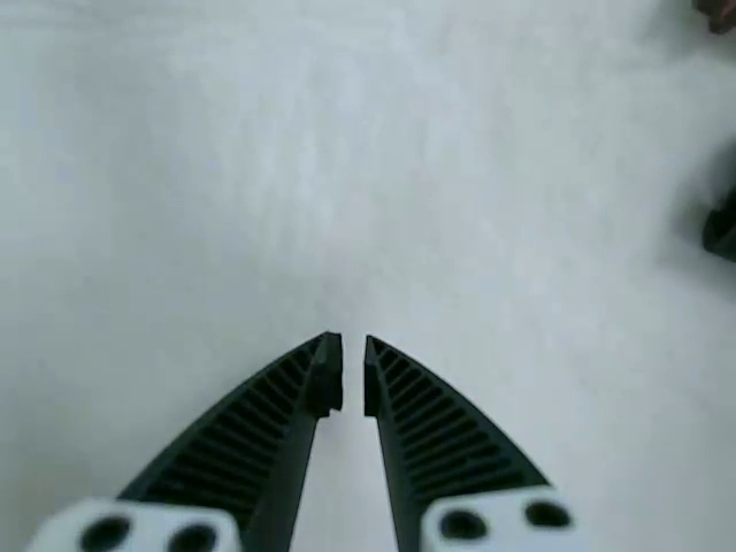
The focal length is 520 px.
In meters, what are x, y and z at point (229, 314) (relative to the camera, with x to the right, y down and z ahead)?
(-0.039, 0.011, 0.146)

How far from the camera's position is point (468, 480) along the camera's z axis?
0.09 meters

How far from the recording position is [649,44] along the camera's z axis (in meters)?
0.13

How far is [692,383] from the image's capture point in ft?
0.42

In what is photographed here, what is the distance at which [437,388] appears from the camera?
0.11 metres

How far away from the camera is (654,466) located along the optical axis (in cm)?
13.0

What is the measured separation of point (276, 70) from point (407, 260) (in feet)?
0.21

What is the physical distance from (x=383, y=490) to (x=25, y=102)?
154 millimetres

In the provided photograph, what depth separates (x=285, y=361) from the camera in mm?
118

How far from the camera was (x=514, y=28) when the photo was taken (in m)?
0.14

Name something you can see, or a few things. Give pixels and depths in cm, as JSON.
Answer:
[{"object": "table", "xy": [344, 173], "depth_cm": 14.2}]

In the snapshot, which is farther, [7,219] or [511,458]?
[7,219]

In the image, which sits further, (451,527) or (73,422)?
(73,422)

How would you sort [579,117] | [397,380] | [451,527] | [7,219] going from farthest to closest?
1. [7,219]
2. [579,117]
3. [397,380]
4. [451,527]

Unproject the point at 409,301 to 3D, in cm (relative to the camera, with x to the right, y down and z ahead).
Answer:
(1.1, 0.7, 13.9)

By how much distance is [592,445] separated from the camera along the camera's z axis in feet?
0.43

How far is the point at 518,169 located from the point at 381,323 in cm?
5.4

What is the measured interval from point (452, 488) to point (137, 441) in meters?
0.10
